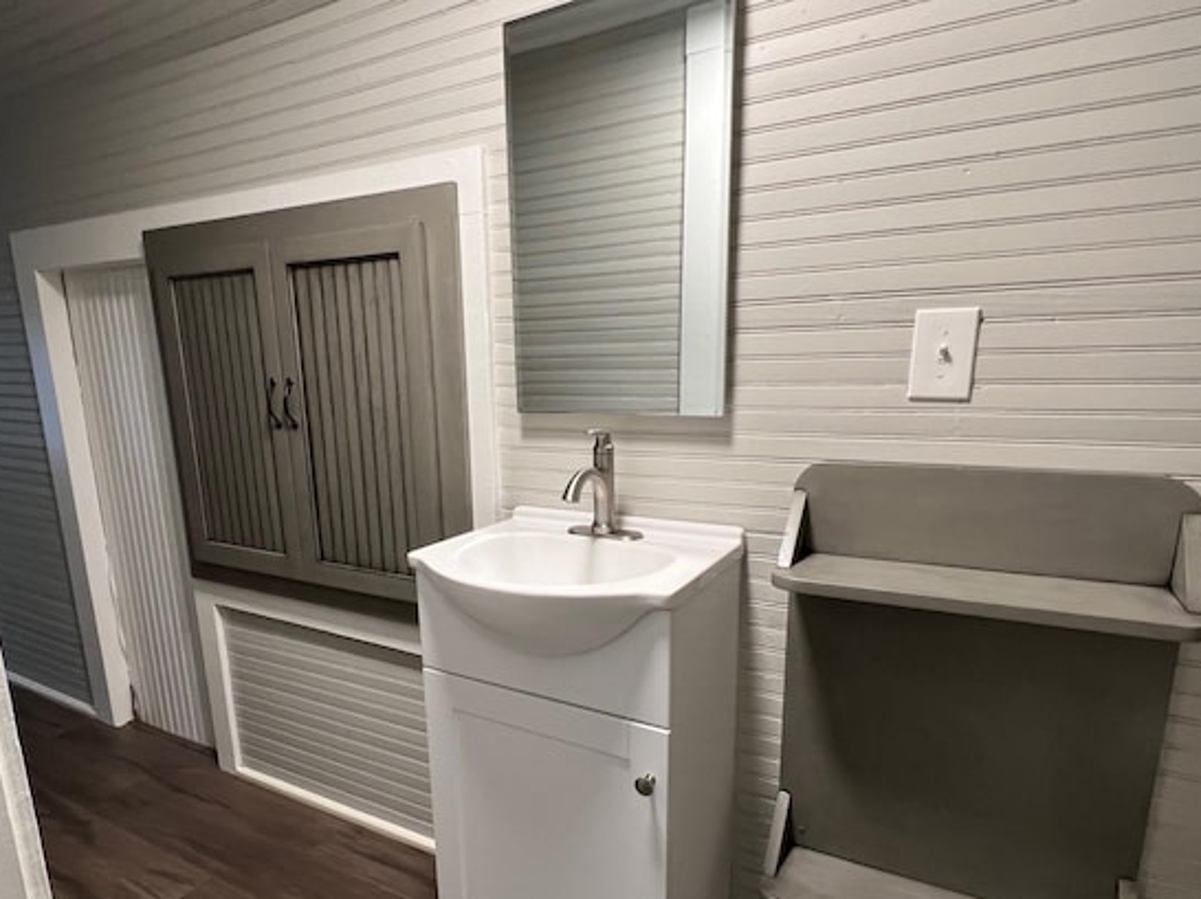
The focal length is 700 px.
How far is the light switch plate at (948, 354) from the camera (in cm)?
112.4
